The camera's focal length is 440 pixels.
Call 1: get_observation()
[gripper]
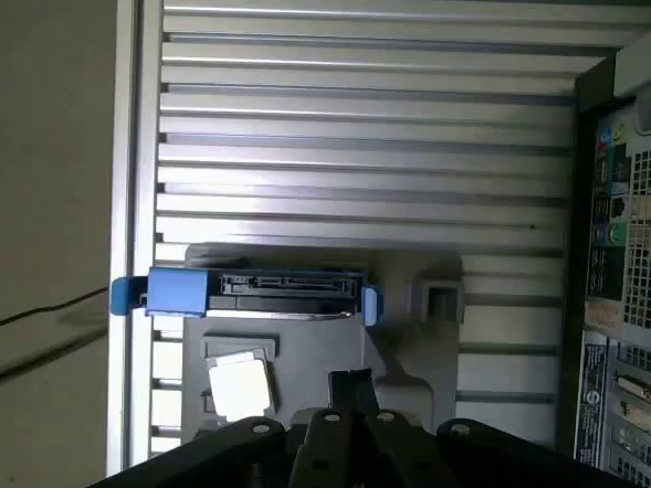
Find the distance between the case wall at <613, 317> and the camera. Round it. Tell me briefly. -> Close to 0.29 metres.
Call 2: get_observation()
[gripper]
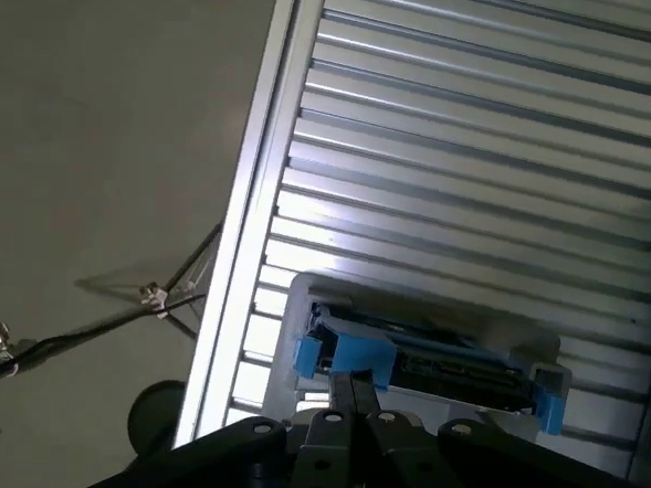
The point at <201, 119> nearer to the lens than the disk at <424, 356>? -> no
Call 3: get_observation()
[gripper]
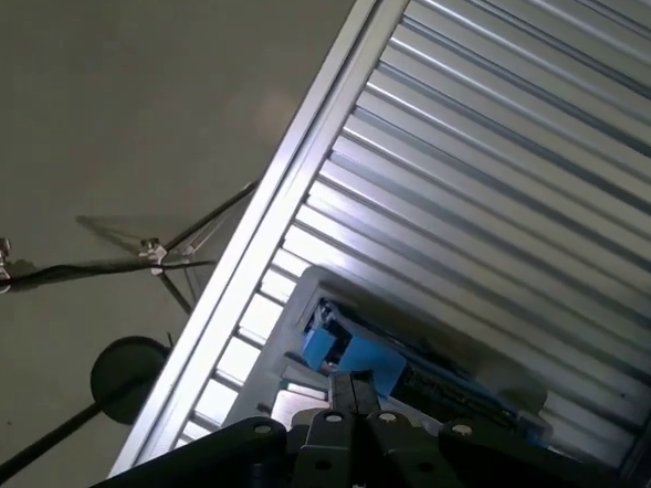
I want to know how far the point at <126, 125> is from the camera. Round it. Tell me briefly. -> 1.14 metres from the camera.
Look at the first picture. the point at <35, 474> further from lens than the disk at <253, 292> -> yes
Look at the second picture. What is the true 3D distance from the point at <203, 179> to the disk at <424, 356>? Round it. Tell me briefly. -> I get 1.02 metres.
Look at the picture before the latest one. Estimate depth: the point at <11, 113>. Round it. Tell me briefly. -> The camera is 1.15 metres from the point at <11, 113>.
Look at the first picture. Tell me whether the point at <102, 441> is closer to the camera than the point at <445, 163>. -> no
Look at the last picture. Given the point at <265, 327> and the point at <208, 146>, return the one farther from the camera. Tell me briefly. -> The point at <208, 146> is the farther one.
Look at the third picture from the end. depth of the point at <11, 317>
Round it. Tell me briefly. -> The depth is 1.11 metres.
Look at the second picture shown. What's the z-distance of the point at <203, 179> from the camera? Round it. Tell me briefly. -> Around 1.13 metres.
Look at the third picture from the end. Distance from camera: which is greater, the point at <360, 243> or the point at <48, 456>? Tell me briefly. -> The point at <48, 456> is the more distant one.
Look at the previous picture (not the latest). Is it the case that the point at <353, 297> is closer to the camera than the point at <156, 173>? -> yes
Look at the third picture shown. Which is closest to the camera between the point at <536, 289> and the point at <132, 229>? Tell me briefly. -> Looks like the point at <536, 289>.
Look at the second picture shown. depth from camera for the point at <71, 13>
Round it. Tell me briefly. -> Approximately 1.16 metres.
